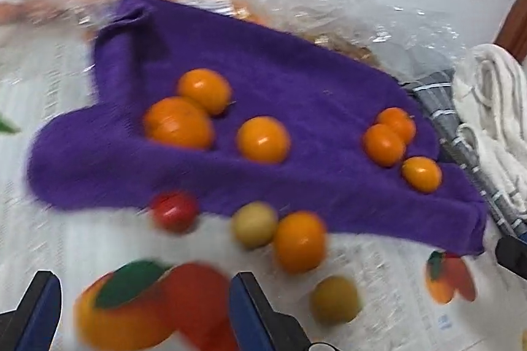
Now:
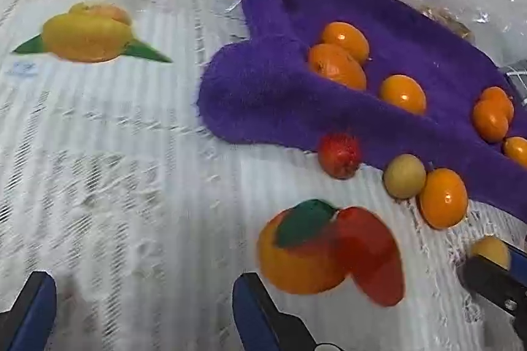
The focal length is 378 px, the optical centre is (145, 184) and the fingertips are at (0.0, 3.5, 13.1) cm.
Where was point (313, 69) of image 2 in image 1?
[140, 133]
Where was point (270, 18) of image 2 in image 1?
[108, 81]
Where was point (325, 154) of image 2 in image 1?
[156, 213]
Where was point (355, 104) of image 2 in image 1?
[184, 162]
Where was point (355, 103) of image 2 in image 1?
[184, 162]
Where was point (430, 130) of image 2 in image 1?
[278, 177]
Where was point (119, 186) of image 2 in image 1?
out of view
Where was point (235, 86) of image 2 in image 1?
[55, 160]
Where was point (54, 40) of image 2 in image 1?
out of view
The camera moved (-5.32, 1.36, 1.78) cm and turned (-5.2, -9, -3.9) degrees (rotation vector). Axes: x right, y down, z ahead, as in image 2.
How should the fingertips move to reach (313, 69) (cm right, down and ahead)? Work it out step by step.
In image 1: (140, 133)
Lens distortion: too large to triangulate
Depth by eye ≈ 18.4 cm
Right of the camera ≈ 9.2 cm
Down from the camera ≈ -6.2 cm
Offset = (right, down, depth) − fingertips = (9.2, -6.2, 18.4) − (0.0, 3.5, 13.1) = (9.2, -9.7, 5.3) cm
Between the fingers? no
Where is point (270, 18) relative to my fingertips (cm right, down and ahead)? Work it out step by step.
In image 1: (108, 81)
Lens distortion: too large to triangulate
Depth by eye ≈ 19.4 cm
Right of the camera ≈ 7.2 cm
Down from the camera ≈ -9.5 cm
Offset = (right, down, depth) − fingertips = (7.2, -9.5, 19.4) − (0.0, 3.5, 13.1) = (7.2, -13.0, 6.3) cm
Between the fingers? no
